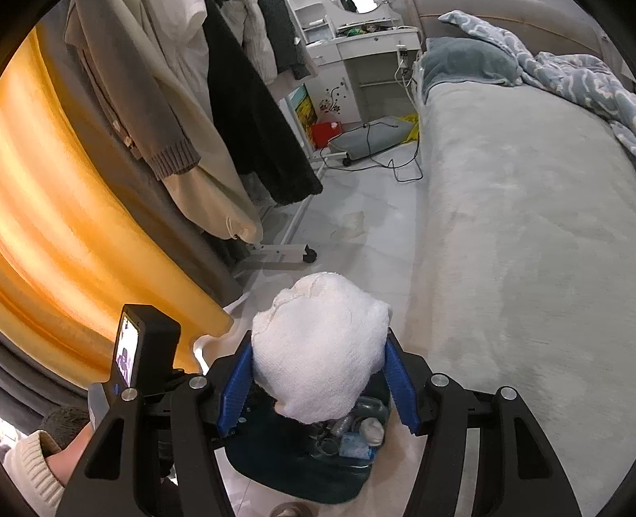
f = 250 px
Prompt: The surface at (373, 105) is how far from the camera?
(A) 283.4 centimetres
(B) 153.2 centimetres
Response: (B) 153.2 centimetres

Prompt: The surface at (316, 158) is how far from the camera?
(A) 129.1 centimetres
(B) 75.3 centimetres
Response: (A) 129.1 centimetres

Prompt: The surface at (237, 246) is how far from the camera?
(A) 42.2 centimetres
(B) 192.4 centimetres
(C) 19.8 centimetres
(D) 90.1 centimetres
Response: (D) 90.1 centimetres

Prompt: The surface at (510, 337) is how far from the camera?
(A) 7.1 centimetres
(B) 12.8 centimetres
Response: (B) 12.8 centimetres

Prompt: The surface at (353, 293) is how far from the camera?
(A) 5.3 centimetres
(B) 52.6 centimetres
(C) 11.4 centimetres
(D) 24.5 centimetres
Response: (C) 11.4 centimetres

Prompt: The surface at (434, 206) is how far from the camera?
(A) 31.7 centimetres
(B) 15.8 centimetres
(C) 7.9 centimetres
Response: (A) 31.7 centimetres

